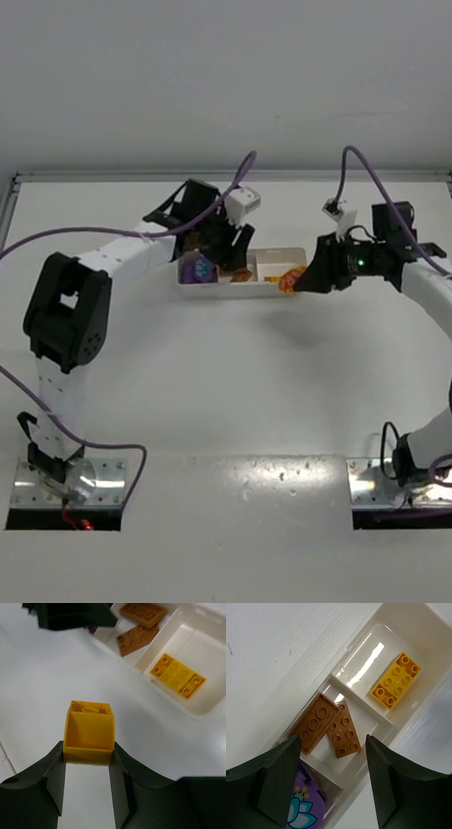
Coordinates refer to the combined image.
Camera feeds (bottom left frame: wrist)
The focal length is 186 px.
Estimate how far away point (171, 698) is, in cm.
20.0
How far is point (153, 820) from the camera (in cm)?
5.5
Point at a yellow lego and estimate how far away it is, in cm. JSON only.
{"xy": [90, 730], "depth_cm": 11.8}
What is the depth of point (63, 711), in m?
0.36
